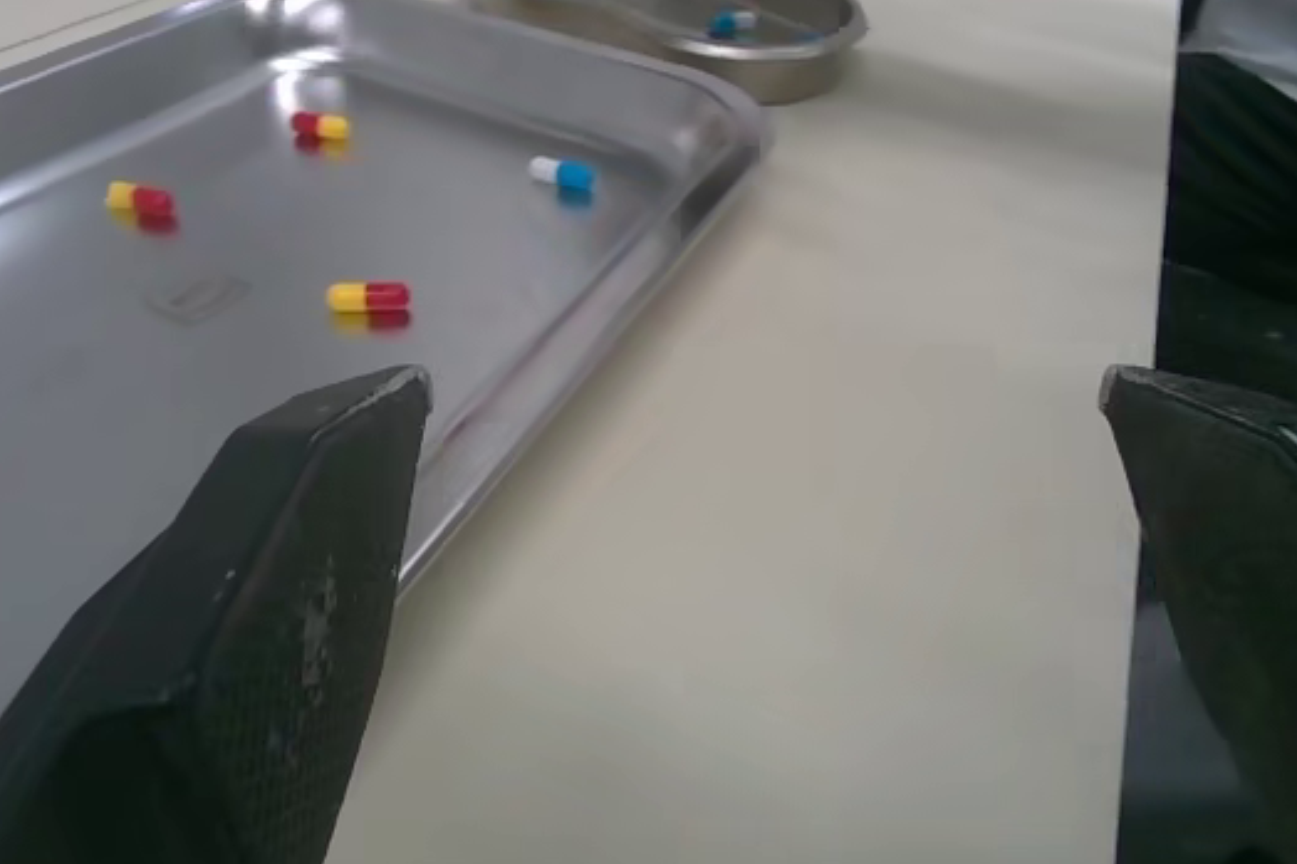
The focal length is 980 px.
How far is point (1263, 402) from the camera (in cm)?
8.2
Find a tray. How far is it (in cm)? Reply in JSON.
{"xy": [815, 13], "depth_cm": 40.9}
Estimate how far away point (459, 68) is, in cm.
34.2
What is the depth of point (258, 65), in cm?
34.3
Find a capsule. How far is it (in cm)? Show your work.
Pixel: (347, 298)
Edges: (327, 298), (409, 298)
Size in pixels = 409 - 327 = 82 px
Physical size ~ 2.0 cm
Depth = focal length * physical size / size in pixels = 980 * 2.0 / 82 = 23.9 cm
